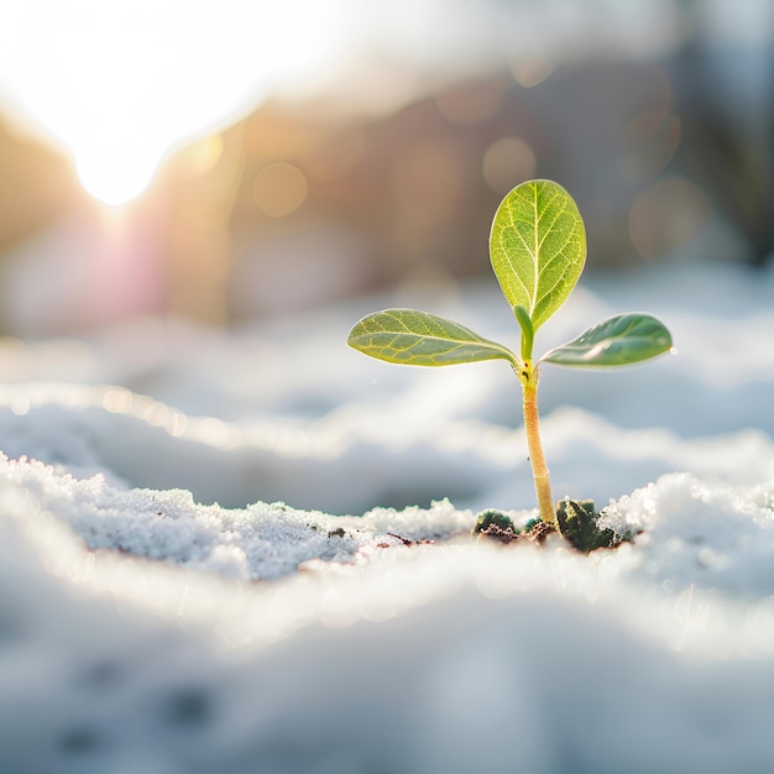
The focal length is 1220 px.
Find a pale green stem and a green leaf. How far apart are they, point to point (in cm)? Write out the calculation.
Pale green stem: at (537, 445), depth ≈ 22.6 cm
Green leaf: at (422, 340), depth ≈ 22.3 cm
Gap across the image ≈ 2.9 cm
Depth gap = 22.6 − 22.3 = 0.3 cm
Straight-line distance = √(gap across the image² + depth gap²) = √(2.9² + 0.3²) = 2.9 cm
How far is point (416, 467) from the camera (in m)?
0.294
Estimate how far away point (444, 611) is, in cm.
17.0
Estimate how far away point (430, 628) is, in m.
0.168
